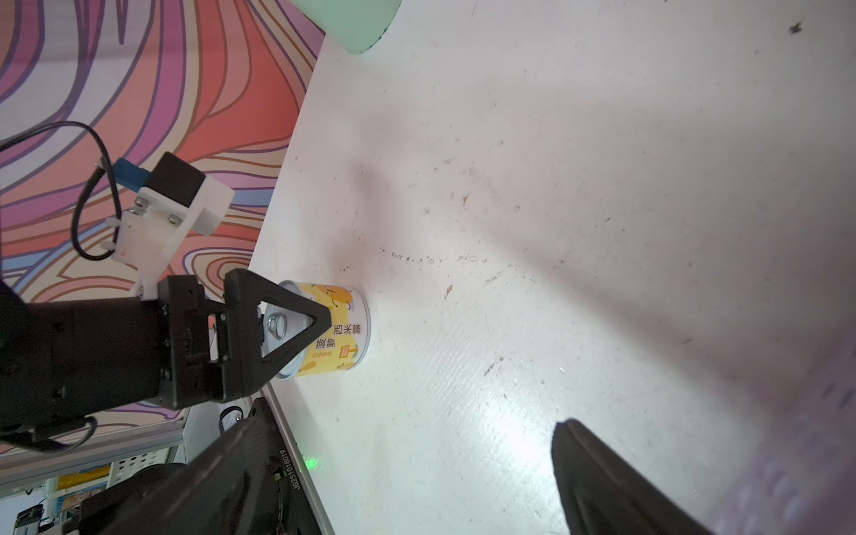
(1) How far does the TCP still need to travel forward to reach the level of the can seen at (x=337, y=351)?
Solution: 13.0 centimeters
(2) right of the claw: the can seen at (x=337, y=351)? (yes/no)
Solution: no
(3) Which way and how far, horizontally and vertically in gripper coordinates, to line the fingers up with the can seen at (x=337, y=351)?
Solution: 6.5 centimeters to the left, then 8.2 centimeters down
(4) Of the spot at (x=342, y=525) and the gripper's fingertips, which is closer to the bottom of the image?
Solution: the spot at (x=342, y=525)
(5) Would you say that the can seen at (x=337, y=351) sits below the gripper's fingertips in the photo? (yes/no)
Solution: no
